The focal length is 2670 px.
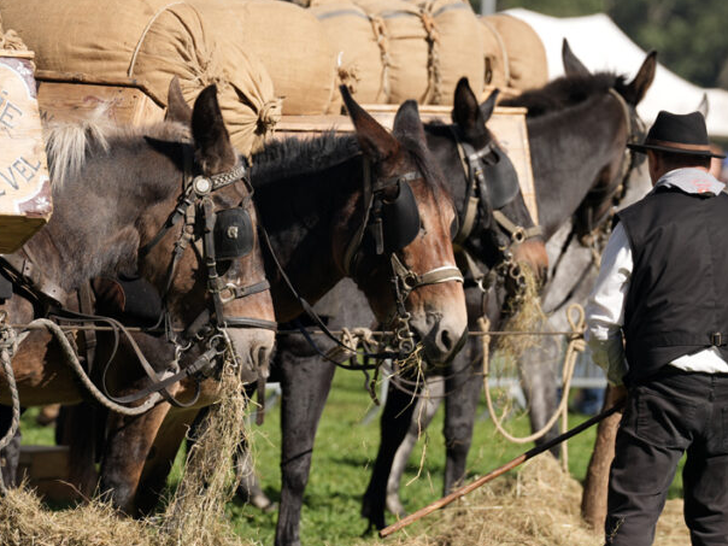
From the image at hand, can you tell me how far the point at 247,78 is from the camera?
1215 centimetres

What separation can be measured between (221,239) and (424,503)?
763 cm

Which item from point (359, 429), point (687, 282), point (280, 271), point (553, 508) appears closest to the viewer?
point (687, 282)

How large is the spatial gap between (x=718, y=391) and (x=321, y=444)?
12387mm

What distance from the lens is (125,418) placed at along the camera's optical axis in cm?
1160

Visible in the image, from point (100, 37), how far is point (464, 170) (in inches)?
88.1

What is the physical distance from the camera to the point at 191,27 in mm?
11849

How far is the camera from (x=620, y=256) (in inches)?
381

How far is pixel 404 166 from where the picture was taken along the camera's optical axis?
1102 centimetres

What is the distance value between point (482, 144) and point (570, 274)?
195 inches

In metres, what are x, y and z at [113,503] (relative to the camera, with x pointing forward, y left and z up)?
(11.39, 1.07, -0.98)

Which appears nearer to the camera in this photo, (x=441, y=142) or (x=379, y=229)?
(x=379, y=229)

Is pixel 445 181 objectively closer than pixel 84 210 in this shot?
No

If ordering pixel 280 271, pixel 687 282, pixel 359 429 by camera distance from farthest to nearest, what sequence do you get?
pixel 359 429, pixel 280 271, pixel 687 282

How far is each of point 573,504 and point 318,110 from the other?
8.40 feet

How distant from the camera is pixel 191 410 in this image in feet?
39.3

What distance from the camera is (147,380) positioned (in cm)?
1117

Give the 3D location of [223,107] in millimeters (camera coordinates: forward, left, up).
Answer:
(11958, 630, 740)

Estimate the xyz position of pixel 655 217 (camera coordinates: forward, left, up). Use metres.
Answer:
(9.69, -1.05, 0.20)

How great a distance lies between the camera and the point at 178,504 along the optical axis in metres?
10.1

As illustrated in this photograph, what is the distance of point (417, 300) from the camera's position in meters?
10.8

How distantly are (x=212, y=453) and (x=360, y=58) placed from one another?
5.01 m

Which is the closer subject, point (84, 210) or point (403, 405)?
point (84, 210)
